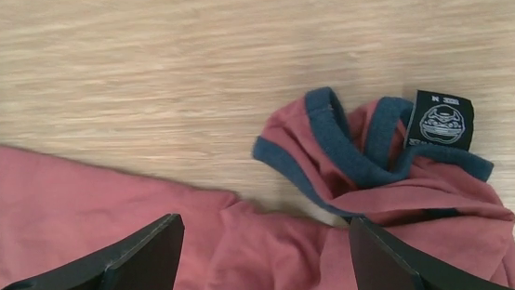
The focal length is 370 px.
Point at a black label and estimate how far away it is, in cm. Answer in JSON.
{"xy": [443, 121], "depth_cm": 22.0}
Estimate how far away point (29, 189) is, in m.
0.343
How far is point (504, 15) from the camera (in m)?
0.223
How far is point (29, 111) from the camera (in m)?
0.340
